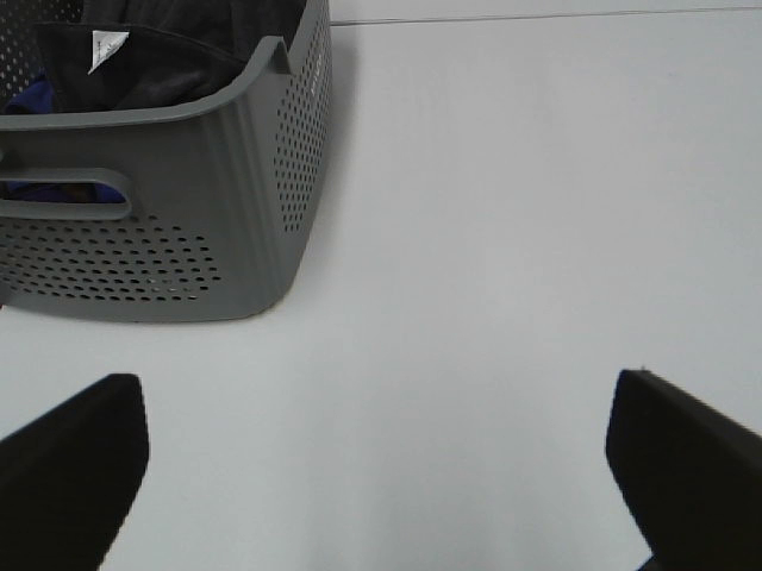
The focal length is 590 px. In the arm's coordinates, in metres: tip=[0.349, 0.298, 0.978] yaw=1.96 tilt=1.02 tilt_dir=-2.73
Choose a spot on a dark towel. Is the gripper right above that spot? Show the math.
Dark towel: pixel (180, 49)
Spot straight below the gripper: below the picture
Offset right in the picture ≈ -0.149 m
Offset up in the picture ≈ 0.341 m
Picture right, in the arm's axes = (cos(yaw), sin(yaw)) = (cos(1.96), sin(1.96)) = (-0.379, 0.925)
Picture up, in the arm's axes = (-sin(yaw), cos(yaw)) = (-0.925, -0.379)
Move = offset right · picture right + offset up · picture up = -0.149 · (-0.379, 0.925) + 0.341 · (-0.925, -0.379) = (-0.259, -0.267) m
New position = tip + move = (0.349, 0.298) + (-0.259, -0.267) = (0.090, 0.031) m
Length of the move = √((-0.259)² + (-0.267)²) = 0.372 m
Lined up (within 0.02 m)? 0.372 ≥ 0.02, so no
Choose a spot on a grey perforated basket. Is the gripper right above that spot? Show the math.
Grey perforated basket: pixel (228, 214)
Spot straight below the gripper: below the picture
Offset right in the picture ≈ -0.088 m
Offset up in the picture ≈ 0.176 m
Picture right, in the arm's axes = (cos(yaw), sin(yaw)) = (cos(1.96), sin(1.96)) = (-0.379, 0.925)
Picture up, in the arm's axes = (-sin(yaw), cos(yaw)) = (-0.925, -0.379)
Move = offset right · picture right + offset up · picture up = -0.088 · (-0.379, 0.925) + 0.176 · (-0.925, -0.379) = (-0.129, -0.148) m
New position = tip + move = (0.349, 0.298) + (-0.129, -0.148) = (0.220, 0.150) m
Length of the move = √((-0.129)² + (-0.148)²) = 0.196 m
Lined up (within 0.02 m)? 0.196 ≥ 0.02, so no
